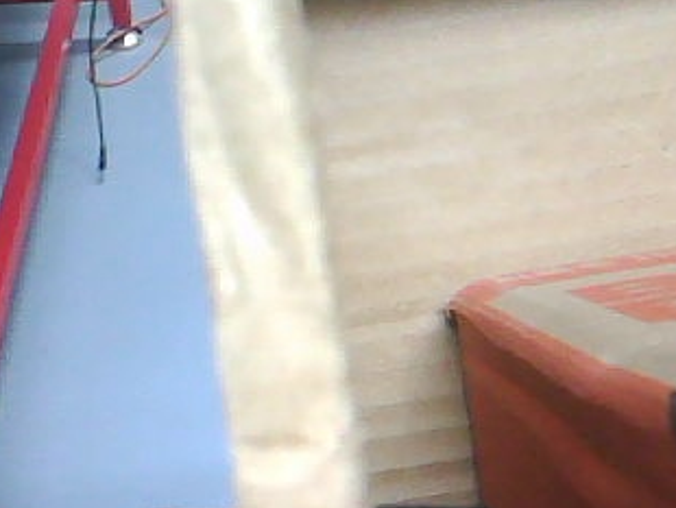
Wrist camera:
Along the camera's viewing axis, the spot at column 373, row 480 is 0.256 meters out.
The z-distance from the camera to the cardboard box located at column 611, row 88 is 0.252 meters.
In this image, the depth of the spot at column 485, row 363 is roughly 0.222 meters.
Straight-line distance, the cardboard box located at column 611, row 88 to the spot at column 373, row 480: 0.108 meters.
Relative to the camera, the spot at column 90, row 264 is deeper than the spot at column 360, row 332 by 0.971 meters.
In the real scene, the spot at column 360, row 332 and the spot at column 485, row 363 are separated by 0.040 meters, point to point.
